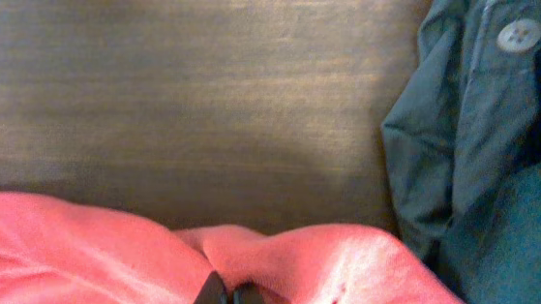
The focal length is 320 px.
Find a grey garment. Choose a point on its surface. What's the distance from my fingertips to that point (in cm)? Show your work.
Where the fingertips would meet: pixel (227, 289), depth ≈ 9.5 cm
Grey garment: pixel (460, 119), depth ≈ 15.9 cm
Forward = object depth - fingertip depth = 15.9 - 9.5 = 6.4 cm
Right of the fingertips ≈ 11.9 cm
Down from the fingertips ≈ -6.2 cm
Total distance = √(forward² + right² + down²) = √(6.4² + 11.9² + (-6.2)²) = 14.9 cm
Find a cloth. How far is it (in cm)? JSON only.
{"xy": [53, 274], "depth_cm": 21.9}
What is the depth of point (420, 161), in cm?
17.3
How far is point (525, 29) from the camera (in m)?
0.142
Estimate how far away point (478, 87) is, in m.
0.153
